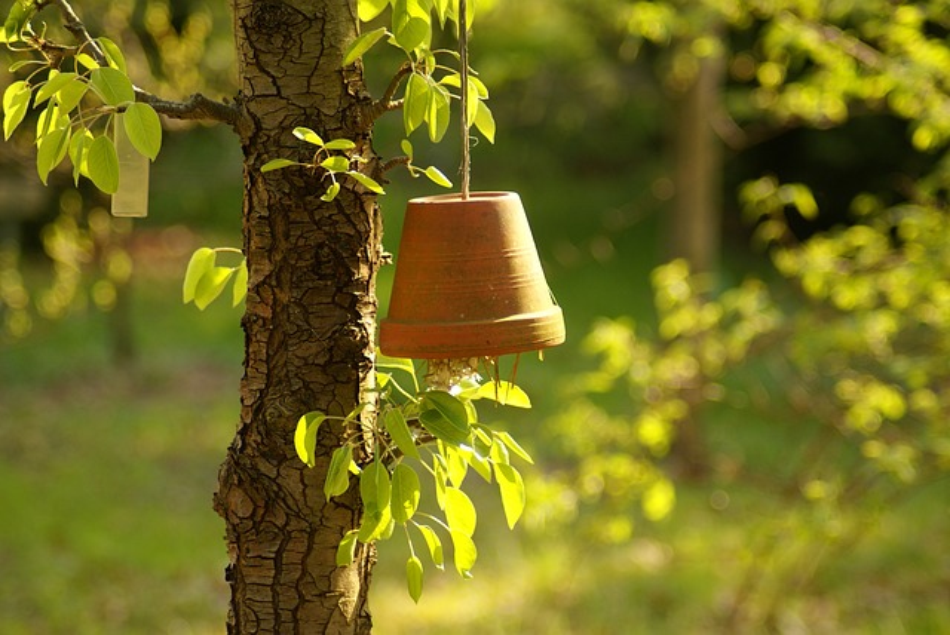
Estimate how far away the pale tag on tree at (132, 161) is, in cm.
293.8
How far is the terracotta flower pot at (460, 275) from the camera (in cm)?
291.6
